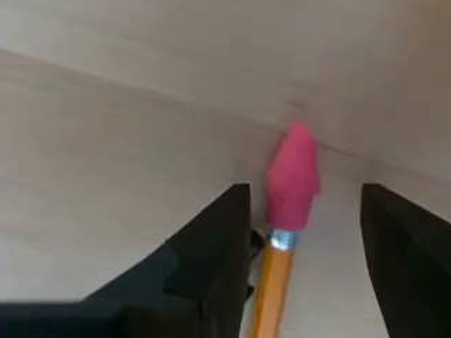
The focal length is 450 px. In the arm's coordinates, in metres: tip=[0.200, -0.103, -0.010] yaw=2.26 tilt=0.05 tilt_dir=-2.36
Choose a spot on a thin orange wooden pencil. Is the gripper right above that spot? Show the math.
Thin orange wooden pencil: at (277, 267)
Spot straight below the gripper: (318, 200)
Offset right in the picture ≈ -0.010 m
Offset up in the picture ≈ -0.018 m
Picture right, in the arm's axes = (cos(yaw), sin(yaw)) = (cos(2.26), sin(2.26)) = (-0.636, 0.772)
Picture up, in the arm's axes = (-sin(yaw), cos(yaw)) = (-0.772, -0.636)
Move = offset right × picture right + offset up × picture up = -0.010 × (-0.636, 0.772) + (-0.018) × (-0.772, -0.636) = (0.020, 0.004) m
Goal = tip + move = (0.200, -0.103) + (0.020, 0.004) = (0.220, -0.099) m
Length of the move = √(0.020² + 0.004²) = 0.02040 m
Lined up (within 0.02 m)? 0.02040 ≥ 0.02, so no
